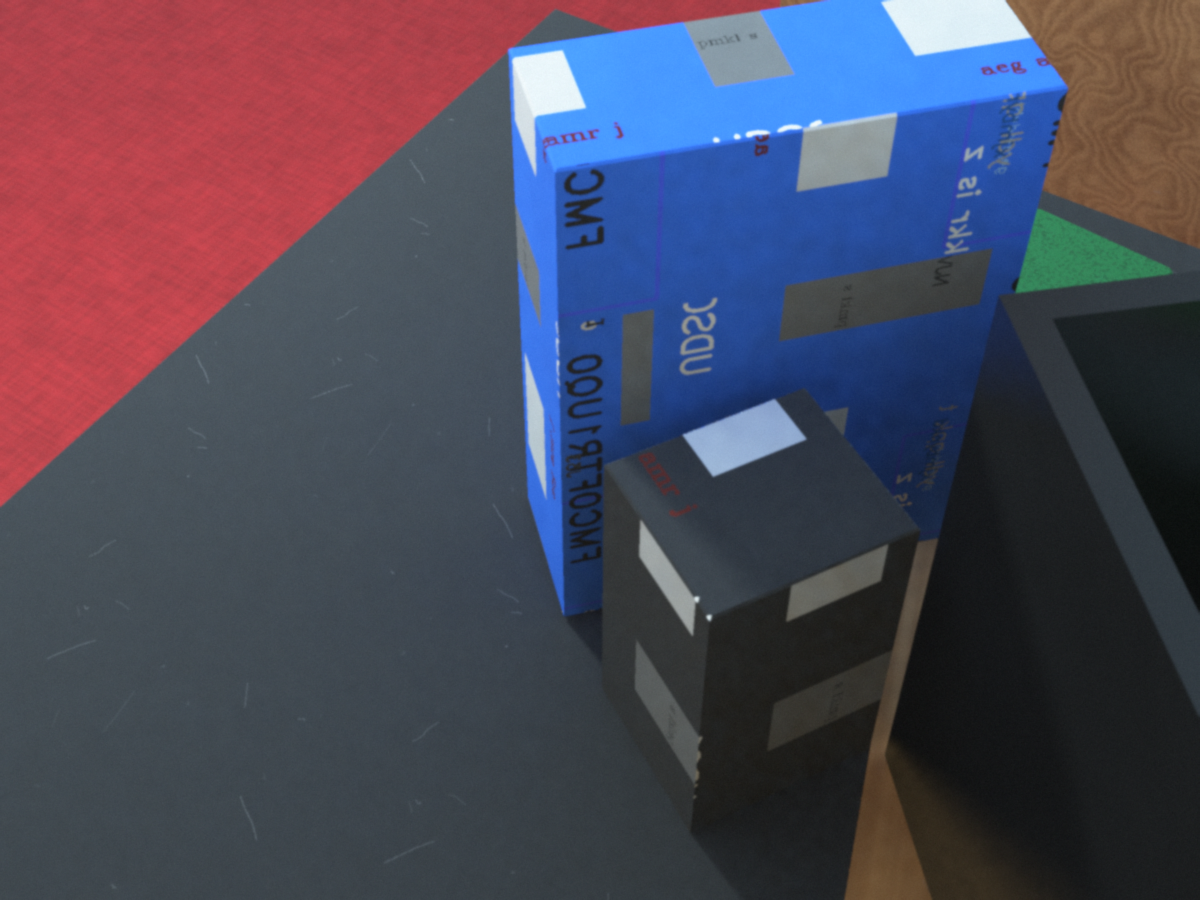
Give the depth of the box located at column 750, row 603 relative to the camera. Measure in centimetres.
Answer: 48.3 cm
Give the depth of the spot at pixel column 1163, row 507 relative to the camera. Measure in centimetres.
Answer: 48.9 cm
Give the depth of the spot at pixel column 438, row 403 relative to the camera. Measure in centimetres.
Answer: 70.1 cm
Give the depth of the spot at pixel column 1046, row 124 relative to the camera. Measure in centimetres.
Answer: 50.5 cm
Give the depth of the spot at pixel column 881, row 616 relative to the camera. Measure in centimetres.
Answer: 52.7 cm
Give the depth of the spot at pixel column 1023, row 277 relative to the camera. Measure in centimetres.
Answer: 71.4 cm
